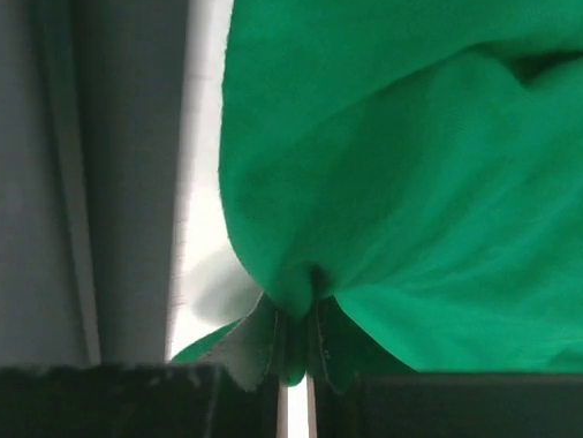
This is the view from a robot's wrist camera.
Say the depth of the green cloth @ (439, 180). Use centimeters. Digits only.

13.3

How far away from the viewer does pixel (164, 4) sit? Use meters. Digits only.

0.109

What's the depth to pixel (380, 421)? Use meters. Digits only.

0.031

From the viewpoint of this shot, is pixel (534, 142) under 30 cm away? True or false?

true

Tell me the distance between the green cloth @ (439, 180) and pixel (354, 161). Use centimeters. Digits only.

2.7

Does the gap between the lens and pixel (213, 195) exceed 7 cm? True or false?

true

